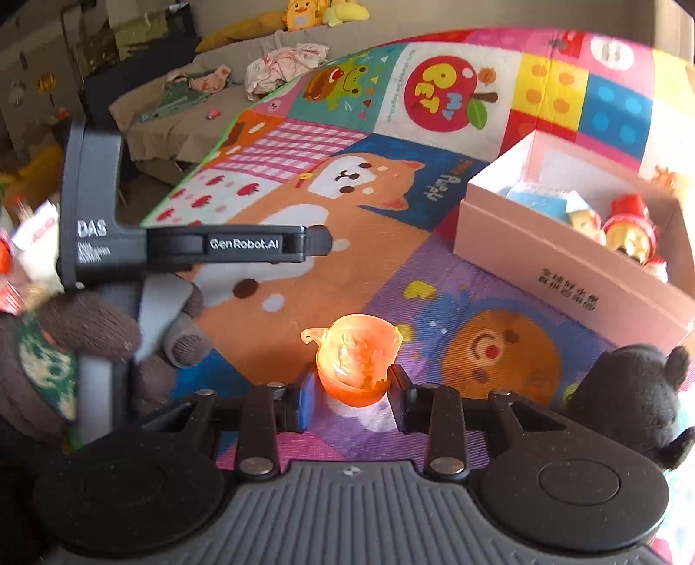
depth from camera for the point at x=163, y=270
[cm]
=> About 14.1 centimeters
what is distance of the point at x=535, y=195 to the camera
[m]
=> About 0.230 meters
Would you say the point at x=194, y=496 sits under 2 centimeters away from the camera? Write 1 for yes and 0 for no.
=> 0
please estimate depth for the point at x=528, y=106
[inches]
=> About 13.1 inches
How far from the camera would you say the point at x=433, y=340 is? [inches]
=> About 8.1 inches
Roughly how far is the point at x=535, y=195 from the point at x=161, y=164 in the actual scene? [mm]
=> About 1692 millimeters
